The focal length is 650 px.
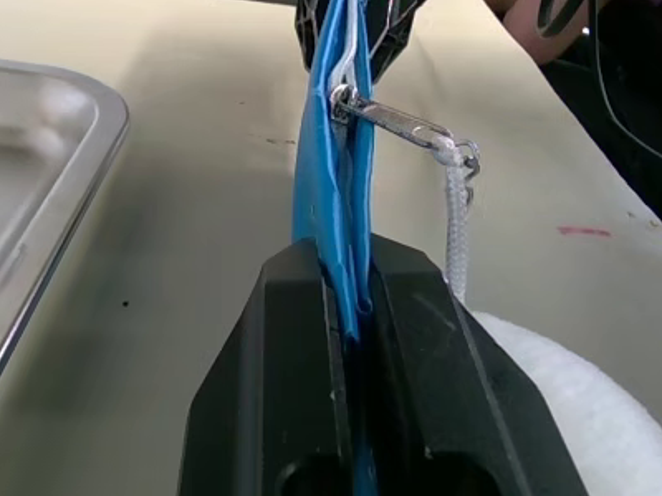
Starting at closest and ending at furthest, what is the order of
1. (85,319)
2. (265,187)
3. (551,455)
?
(551,455)
(85,319)
(265,187)

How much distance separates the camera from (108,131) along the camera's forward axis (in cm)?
21.1

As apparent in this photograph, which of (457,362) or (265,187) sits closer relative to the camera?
(457,362)

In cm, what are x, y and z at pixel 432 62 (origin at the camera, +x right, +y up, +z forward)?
(6.1, 11.2, 38.9)

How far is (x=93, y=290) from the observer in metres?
0.180

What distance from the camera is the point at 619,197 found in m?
0.282

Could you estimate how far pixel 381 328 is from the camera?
72 millimetres

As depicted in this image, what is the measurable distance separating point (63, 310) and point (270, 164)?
0.108m

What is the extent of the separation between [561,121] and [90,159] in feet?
0.799

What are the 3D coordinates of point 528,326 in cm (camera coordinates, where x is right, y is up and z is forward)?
(5.9, -2.3, 20.3)

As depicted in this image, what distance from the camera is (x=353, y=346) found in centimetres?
7.7

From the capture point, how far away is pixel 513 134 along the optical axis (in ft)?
1.046

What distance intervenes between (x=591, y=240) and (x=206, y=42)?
22.3cm

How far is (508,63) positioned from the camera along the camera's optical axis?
16.11 inches

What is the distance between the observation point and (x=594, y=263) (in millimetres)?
238

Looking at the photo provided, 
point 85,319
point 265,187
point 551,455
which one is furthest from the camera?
point 265,187

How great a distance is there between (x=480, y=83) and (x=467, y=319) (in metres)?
0.323

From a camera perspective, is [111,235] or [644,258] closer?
[111,235]

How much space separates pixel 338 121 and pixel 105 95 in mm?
157

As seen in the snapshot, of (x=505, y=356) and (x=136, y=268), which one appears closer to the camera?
(x=505, y=356)

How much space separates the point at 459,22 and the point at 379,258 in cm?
42.8

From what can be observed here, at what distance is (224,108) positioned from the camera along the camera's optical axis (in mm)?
289

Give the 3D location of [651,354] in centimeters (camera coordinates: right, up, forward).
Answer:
(9.4, -3.1, 20.3)
